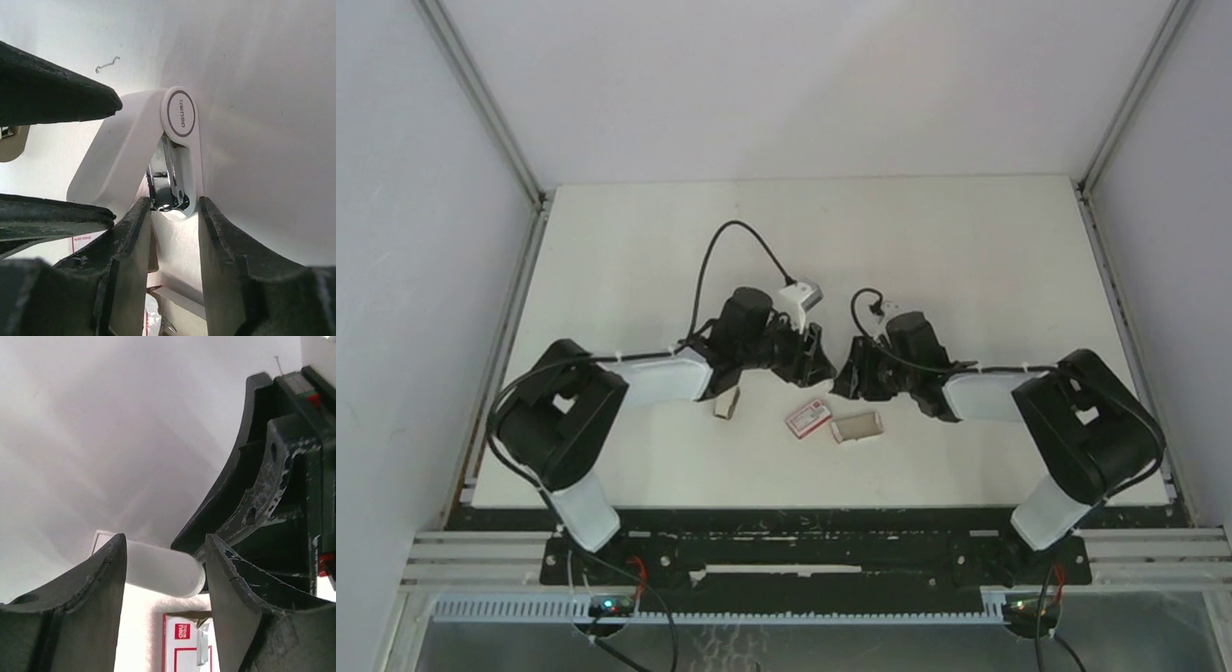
axial distance tip to the loose bent staple near (108, 64)	8.1 centimeters
fingertip-to-small white stapler near (177, 140) distance	3.3 centimeters
the loose bent staple near (108, 64) offset left or right of the fingertips	Left by 4.0 centimeters
